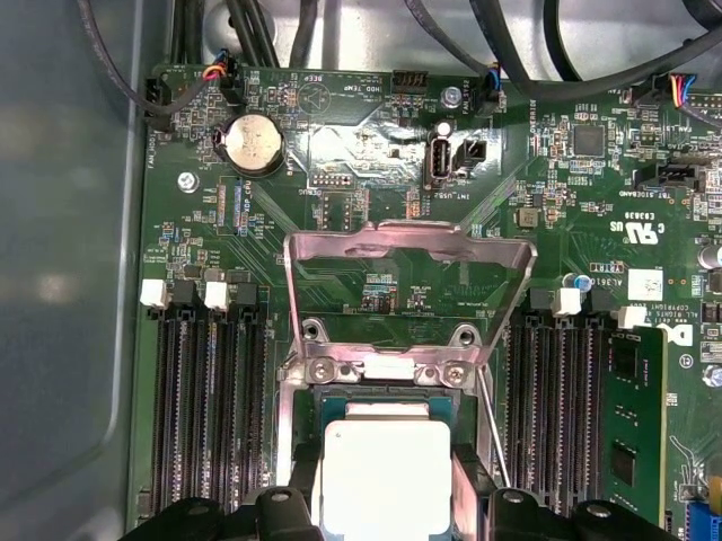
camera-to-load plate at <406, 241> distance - 160 millimeters
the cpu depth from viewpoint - 148 millimeters
